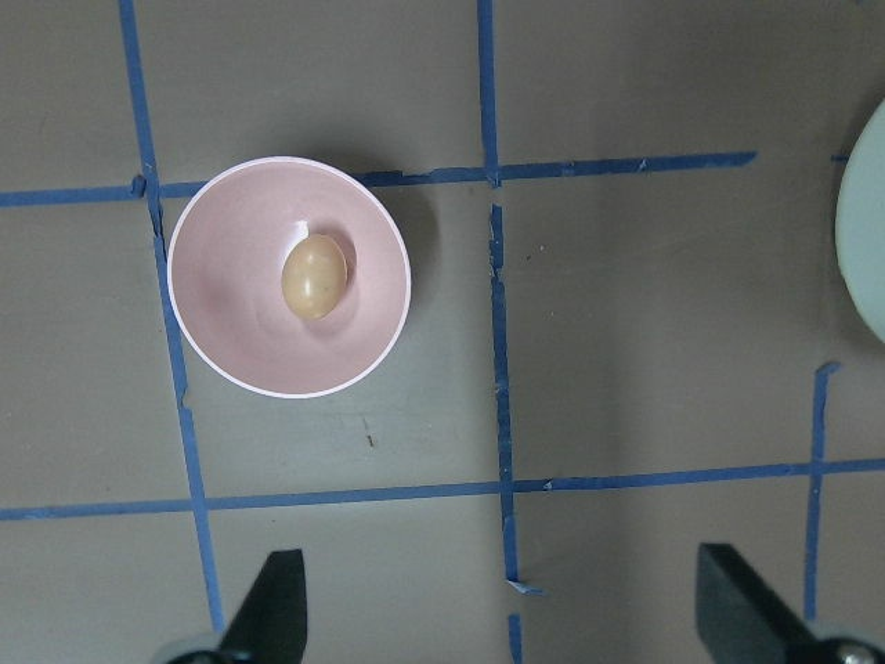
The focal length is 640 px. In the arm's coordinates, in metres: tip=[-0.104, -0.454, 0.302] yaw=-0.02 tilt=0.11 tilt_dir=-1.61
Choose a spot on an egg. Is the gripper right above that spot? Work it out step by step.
Egg: pixel (314, 270)
Going straight down, the gripper lands at: (464, 322)
Error right in the picture ≈ -0.099 m
Error up in the picture ≈ 0.042 m
Picture right, in the arm's axes = (cos(yaw), sin(yaw)) = (cos(-0.02), sin(-0.02)) = (1.000, -0.020)
Picture up, in the arm's axes = (-sin(yaw), cos(yaw)) = (0.020, 1.000)
Move = error right * picture right + error up * picture up = -0.099 * (1.000, -0.020) + 0.042 * (0.020, 1.000) = (-0.098, 0.044) m
Goal = tip + move = (-0.104, -0.454) + (-0.098, 0.044) = (-0.202, -0.410) m
Length of the move = sqrt((-0.098)^2 + 0.044^2) = 0.107 m
Lined up (within 0.02 m)? 0.107 >= 0.02, so no
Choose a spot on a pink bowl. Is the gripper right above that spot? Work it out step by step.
Pink bowl: pixel (235, 235)
Going straight down, the gripper lands at: (464, 322)
Error right in the picture ≈ -0.152 m
Error up in the picture ≈ 0.064 m
Picture right, in the arm's axes = (cos(yaw), sin(yaw)) = (cos(-0.02), sin(-0.02)) = (1.000, -0.020)
Picture up, in the arm's axes = (-sin(yaw), cos(yaw)) = (0.020, 1.000)
Move = error right * picture right + error up * picture up = -0.152 * (1.000, -0.020) + 0.064 * (0.020, 1.000) = (-0.151, 0.067) m
Goal = tip + move = (-0.104, -0.454) + (-0.151, 0.067) = (-0.255, -0.387) m
Length of the move = sqrt((-0.151)^2 + 0.067^2) = 0.165 m
Lined up (within 0.02 m)? 0.165 >= 0.02, so no
